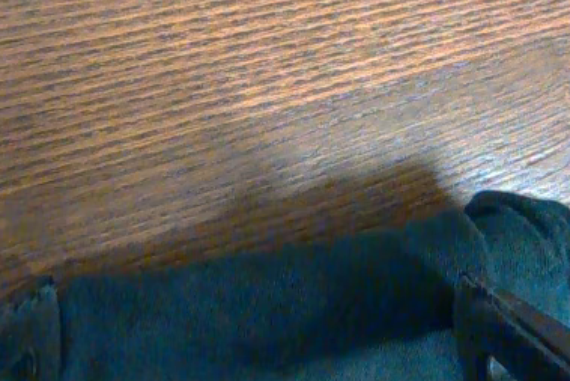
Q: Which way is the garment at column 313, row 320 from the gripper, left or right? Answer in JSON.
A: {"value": "right"}
